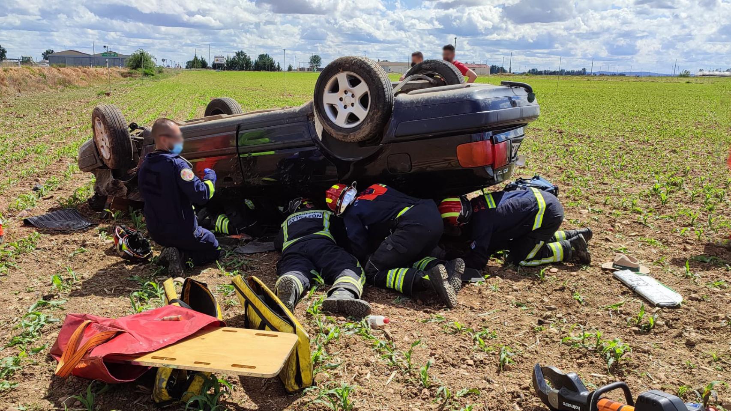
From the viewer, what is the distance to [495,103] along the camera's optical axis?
4.24m

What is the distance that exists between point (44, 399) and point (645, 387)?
3.18 meters

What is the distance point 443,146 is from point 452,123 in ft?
0.66

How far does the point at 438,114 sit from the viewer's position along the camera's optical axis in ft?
13.9

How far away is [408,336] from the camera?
11.0 feet

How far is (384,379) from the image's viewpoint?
2.89 meters

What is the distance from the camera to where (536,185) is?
514 centimetres

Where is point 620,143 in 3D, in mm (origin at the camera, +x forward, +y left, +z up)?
(11312, -5541, 1356)

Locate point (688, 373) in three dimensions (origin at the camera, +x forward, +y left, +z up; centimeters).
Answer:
(296, -184, -96)

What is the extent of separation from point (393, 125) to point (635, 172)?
5.41 m

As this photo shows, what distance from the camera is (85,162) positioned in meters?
6.19

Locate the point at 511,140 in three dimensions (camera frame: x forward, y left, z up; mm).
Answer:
(4449, -1252, 559)

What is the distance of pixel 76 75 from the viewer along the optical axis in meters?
40.2

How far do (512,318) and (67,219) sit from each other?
485 cm

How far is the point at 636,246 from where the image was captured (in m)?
5.05

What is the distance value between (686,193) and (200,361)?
6.62m

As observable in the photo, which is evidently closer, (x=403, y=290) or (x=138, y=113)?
(x=403, y=290)

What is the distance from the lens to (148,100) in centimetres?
2430

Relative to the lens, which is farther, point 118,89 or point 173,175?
point 118,89

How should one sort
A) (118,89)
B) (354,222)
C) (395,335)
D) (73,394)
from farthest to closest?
1. (118,89)
2. (354,222)
3. (395,335)
4. (73,394)

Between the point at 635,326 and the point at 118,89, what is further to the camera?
the point at 118,89

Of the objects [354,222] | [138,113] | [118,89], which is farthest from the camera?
[118,89]

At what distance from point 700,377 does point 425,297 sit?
1.74m
